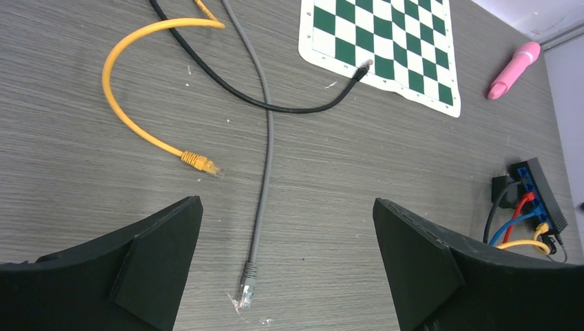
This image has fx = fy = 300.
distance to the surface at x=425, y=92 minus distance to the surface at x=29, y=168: 0.264 metres
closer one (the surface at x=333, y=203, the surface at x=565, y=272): the surface at x=565, y=272
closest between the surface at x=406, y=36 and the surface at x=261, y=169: the surface at x=261, y=169
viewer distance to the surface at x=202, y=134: 0.308 metres
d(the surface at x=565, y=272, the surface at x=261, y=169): 0.297 metres
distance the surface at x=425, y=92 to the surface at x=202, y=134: 0.383 metres
